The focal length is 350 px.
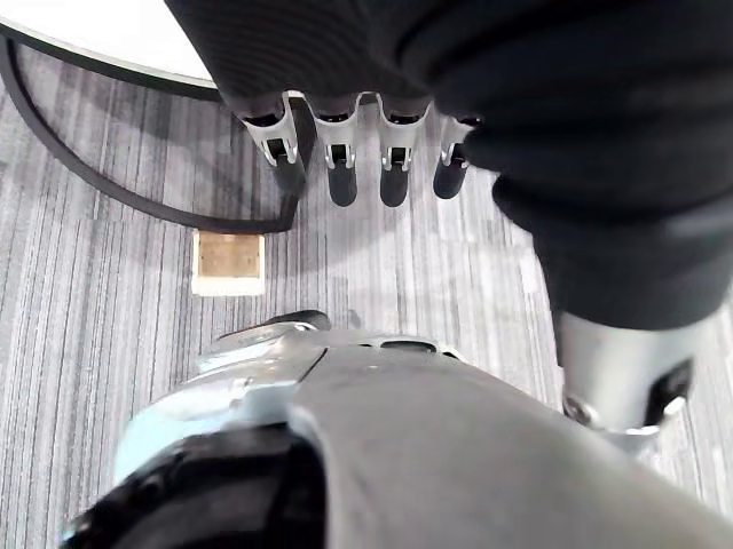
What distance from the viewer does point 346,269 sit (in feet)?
2.024

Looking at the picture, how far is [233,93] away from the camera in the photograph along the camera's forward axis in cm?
9.5

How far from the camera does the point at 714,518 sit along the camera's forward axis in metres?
0.078

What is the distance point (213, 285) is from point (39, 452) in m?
0.302

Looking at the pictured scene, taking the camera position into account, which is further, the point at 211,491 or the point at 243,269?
the point at 243,269

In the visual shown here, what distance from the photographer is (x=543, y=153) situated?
5.4 cm

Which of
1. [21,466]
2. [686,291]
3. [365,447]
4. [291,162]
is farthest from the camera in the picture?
[21,466]

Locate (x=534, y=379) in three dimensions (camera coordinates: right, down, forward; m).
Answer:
(0.312, 0.189, 0.687)

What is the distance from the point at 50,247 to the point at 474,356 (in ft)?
2.279

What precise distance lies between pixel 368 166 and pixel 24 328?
0.577 metres

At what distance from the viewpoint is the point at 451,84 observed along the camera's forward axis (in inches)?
2.37

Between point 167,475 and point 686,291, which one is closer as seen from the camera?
point 686,291

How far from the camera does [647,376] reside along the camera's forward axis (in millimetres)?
75

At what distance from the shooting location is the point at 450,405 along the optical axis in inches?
3.03

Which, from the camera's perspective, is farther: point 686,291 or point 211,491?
point 211,491

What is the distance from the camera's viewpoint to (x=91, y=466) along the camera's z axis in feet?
1.505

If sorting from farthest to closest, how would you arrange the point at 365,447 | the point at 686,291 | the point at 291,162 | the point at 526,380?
the point at 526,380
the point at 291,162
the point at 365,447
the point at 686,291

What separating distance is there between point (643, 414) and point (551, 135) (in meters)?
0.070

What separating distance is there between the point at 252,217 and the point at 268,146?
0.465 m

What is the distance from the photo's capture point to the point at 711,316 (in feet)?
0.236

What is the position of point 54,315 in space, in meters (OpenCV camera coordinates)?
(-0.447, 0.043, 0.477)

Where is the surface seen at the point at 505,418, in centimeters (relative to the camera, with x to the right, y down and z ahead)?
(2.7, 2.8, 7.2)

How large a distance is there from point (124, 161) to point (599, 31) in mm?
666
